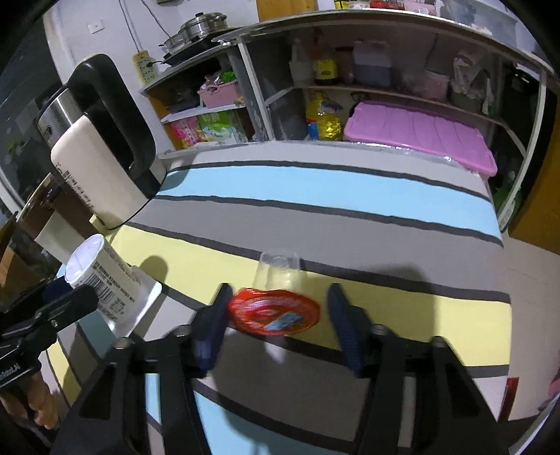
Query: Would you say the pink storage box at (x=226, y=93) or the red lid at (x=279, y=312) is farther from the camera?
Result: pink storage box
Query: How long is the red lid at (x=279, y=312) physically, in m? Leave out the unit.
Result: 0.045
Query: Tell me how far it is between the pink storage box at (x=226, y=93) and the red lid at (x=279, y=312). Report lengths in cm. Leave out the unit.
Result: 87.7
